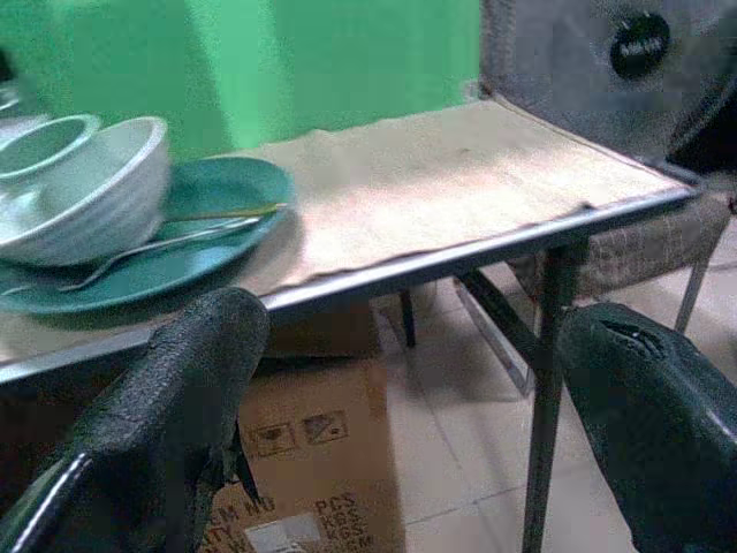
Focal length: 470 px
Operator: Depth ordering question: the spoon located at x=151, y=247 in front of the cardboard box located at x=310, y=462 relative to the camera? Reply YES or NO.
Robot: YES.
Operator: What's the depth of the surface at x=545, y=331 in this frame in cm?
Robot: 49.7
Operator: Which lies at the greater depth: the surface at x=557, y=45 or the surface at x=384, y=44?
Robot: surface at x=557, y=45
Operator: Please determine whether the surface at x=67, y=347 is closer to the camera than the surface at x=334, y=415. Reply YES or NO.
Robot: YES.
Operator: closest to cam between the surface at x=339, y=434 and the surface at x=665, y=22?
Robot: surface at x=339, y=434
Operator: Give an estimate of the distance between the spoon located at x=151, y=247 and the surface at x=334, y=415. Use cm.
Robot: 32.3
